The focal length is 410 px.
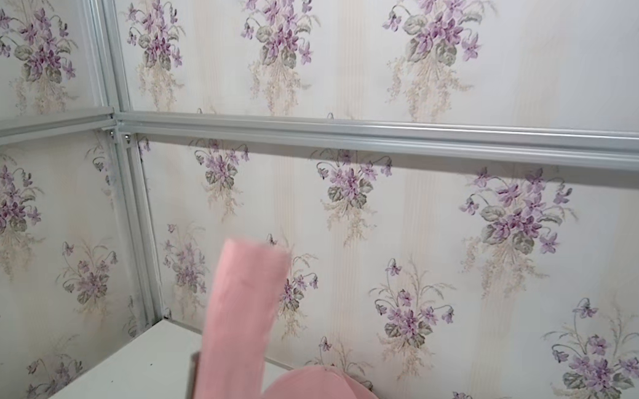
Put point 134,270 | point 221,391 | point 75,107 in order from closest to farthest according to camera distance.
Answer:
1. point 221,391
2. point 75,107
3. point 134,270

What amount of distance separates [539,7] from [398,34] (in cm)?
14.7

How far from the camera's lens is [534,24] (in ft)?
1.555

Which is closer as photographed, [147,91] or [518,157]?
[518,157]

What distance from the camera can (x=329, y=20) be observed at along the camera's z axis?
567 millimetres

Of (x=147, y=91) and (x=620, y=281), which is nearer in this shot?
(x=620, y=281)

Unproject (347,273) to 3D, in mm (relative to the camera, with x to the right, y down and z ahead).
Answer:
(42, 111, 645)

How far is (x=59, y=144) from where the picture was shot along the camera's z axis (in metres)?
0.669

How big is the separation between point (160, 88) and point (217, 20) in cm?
15.7

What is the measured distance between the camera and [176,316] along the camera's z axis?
2.758ft

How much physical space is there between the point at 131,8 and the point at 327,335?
601 mm

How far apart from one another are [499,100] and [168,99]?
508 millimetres

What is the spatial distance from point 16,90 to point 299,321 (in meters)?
0.557

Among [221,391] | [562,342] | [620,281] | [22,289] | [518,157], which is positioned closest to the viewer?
[221,391]

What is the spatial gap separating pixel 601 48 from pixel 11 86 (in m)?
0.756

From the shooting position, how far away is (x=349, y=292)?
65.1 cm

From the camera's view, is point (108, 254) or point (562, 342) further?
point (108, 254)

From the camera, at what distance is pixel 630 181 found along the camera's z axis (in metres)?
0.468

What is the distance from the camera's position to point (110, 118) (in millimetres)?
723

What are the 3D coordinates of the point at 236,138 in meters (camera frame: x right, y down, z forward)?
(-0.129, -0.085, 0.633)

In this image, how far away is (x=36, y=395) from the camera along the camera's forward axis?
0.658 meters

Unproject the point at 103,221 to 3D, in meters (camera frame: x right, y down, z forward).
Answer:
(-0.411, 0.039, 0.754)

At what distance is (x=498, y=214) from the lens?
1.752ft
